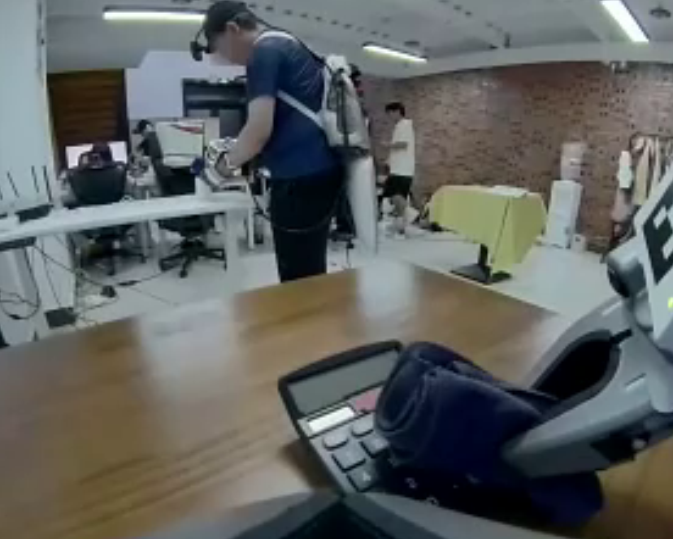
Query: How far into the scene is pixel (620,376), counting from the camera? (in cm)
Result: 14.6
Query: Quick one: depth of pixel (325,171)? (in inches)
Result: 53.1
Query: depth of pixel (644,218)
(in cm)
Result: 16.1
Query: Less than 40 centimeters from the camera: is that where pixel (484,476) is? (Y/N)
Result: Y
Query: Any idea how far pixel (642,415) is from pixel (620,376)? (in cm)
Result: 2.4
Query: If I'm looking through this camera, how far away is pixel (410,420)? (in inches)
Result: 7.3
